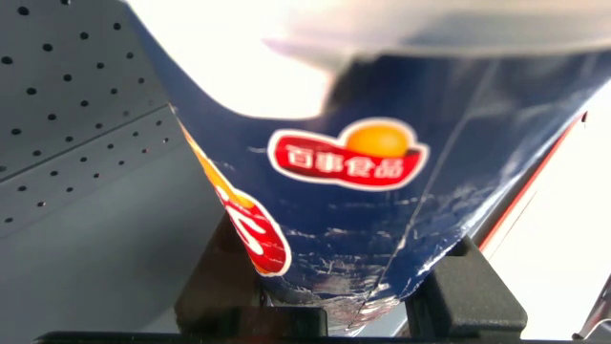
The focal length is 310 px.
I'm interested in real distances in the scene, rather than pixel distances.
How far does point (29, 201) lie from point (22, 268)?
0.178ft

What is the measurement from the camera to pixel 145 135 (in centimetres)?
30.9

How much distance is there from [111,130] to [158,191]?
0.228 feet

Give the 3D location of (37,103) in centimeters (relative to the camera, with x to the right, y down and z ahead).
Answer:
(-19.8, -5.4, 22.8)

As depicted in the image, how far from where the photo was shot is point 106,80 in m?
0.256

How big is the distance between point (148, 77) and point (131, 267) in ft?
0.542

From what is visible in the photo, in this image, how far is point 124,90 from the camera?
10.69 inches

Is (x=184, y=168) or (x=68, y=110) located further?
(x=184, y=168)

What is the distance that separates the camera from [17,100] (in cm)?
21.9

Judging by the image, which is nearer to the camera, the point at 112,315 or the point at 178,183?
the point at 112,315

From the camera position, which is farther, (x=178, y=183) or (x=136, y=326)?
(x=178, y=183)

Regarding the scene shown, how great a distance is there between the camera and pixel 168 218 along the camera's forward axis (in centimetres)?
28.4

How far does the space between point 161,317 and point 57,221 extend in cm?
13.5

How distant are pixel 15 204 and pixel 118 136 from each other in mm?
95

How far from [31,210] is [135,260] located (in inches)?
4.02

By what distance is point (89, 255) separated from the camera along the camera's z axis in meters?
0.257

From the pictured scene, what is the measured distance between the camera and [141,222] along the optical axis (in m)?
0.279

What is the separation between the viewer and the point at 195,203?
296 mm

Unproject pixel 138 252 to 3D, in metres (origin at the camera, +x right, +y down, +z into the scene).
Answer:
(-0.140, 0.065, 0.261)

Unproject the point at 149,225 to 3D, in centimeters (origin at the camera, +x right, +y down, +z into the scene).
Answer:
(-13.9, 4.5, 27.8)

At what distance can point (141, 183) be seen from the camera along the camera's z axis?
0.307 metres
